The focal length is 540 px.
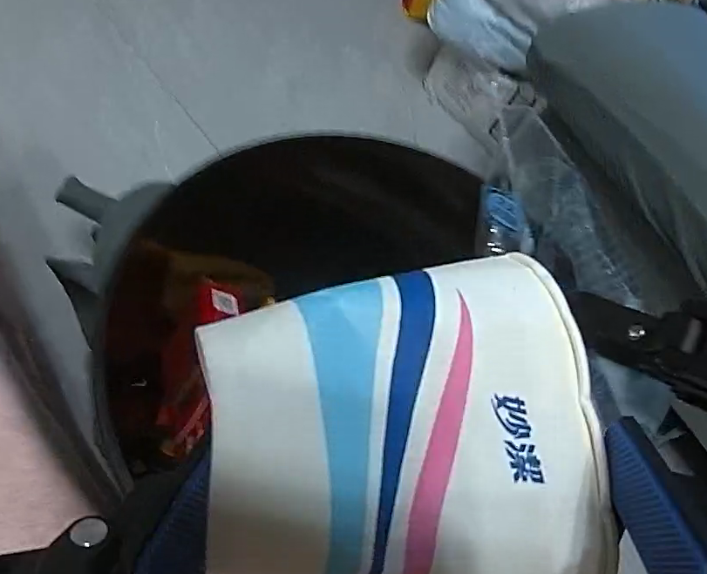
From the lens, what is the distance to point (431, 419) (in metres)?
0.106

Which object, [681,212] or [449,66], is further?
[449,66]

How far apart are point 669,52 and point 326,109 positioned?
547 mm

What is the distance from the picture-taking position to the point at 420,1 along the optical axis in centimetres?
107.8

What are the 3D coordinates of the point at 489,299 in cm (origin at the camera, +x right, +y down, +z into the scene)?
(3.1, 0.3, 11.9)

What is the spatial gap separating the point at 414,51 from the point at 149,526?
1.114m

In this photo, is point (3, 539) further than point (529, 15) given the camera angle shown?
No

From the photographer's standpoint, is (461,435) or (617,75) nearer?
(461,435)

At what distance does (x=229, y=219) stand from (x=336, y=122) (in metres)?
0.675

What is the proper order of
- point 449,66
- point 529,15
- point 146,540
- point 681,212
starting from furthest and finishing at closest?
point 449,66, point 529,15, point 681,212, point 146,540

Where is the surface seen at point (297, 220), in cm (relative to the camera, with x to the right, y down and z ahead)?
(-2.8, -3.2, 26.3)

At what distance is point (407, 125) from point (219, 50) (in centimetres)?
36.4

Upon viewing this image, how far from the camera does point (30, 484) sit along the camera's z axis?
131 millimetres

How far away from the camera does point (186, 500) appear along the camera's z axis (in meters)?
0.091

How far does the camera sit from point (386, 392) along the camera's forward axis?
0.107 meters

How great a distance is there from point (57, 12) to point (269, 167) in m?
0.893

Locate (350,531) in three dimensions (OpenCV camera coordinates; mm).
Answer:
(-2, 50, 101)

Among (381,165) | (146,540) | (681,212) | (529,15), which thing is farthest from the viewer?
(529,15)

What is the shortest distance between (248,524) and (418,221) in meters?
0.202

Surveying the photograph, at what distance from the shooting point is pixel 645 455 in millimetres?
94

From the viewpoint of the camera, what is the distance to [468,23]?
80.2 centimetres

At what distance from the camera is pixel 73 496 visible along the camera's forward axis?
13.4cm

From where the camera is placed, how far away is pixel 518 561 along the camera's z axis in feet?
0.322
